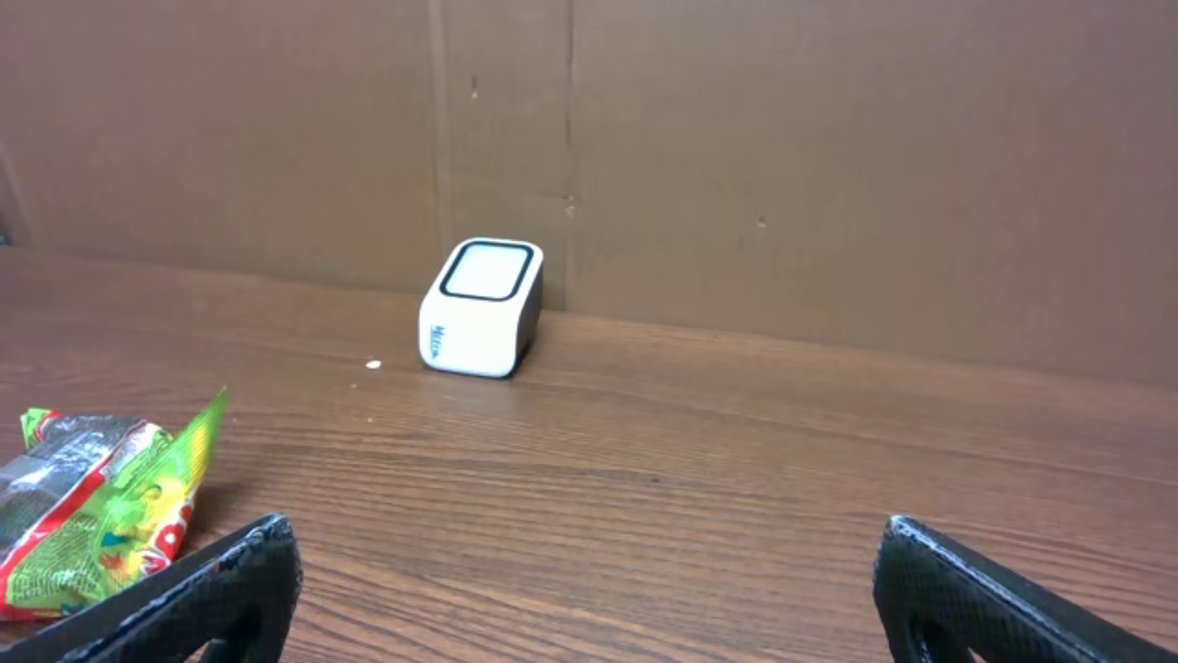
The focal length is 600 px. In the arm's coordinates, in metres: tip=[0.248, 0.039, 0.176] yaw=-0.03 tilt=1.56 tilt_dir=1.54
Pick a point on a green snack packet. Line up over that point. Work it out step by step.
Green snack packet: pixel (102, 507)
Going straight down, the gripper lands: below the picture
Error right in the picture ≈ -0.244 m
Error up in the picture ≈ 0.165 m
Picture right, in the arm's axes = (cos(yaw), sin(yaw)) = (cos(-0.03), sin(-0.03)) = (1.000, -0.030)
Picture up, in the arm's axes = (-sin(yaw), cos(yaw)) = (0.030, 1.000)
Move = error right · picture right + error up · picture up = -0.244 · (1.000, -0.030) + 0.165 · (0.030, 1.000) = (-0.239, 0.172) m
New position = tip + move = (0.248, 0.039) + (-0.239, 0.172) = (0.009, 0.211) m
Length of the move = √((-0.239)² + 0.172²) = 0.294 m
Lined up before the move (within 0.02 m)? 0.294 ≥ 0.02, so no
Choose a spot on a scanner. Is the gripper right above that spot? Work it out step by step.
Scanner: pixel (481, 306)
Going straight down, the gripper lands: below the picture
Error right in the picture ≈ -0.084 m
Error up in the picture ≈ 0.402 m
Picture right, in the arm's axes = (cos(yaw), sin(yaw)) = (cos(-0.03), sin(-0.03)) = (1.000, -0.030)
Picture up, in the arm's axes = (-sin(yaw), cos(yaw)) = (0.030, 1.000)
Move = error right · picture right + error up · picture up = -0.084 · (1.000, -0.030) + 0.402 · (0.030, 1.000) = (-0.072, 0.405) m
New position = tip + move = (0.248, 0.039) + (-0.072, 0.405) = (0.176, 0.444) m
Length of the move = √((-0.072)² + 0.405²) = 0.411 m
Lined up (within 0.02 m)? 0.411 ≥ 0.02, so no
